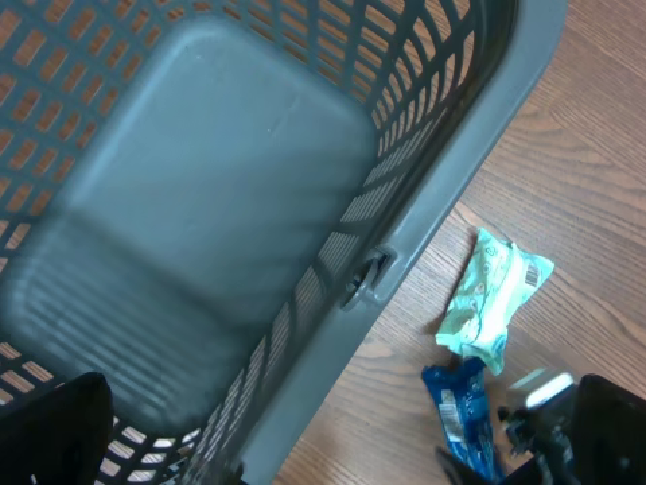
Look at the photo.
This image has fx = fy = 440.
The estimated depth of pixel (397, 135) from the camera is 319 mm.
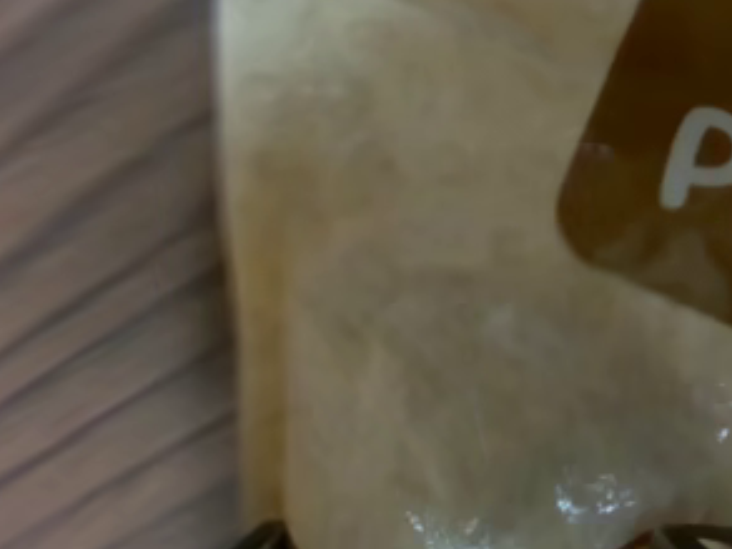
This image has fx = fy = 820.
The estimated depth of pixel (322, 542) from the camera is 109 mm.
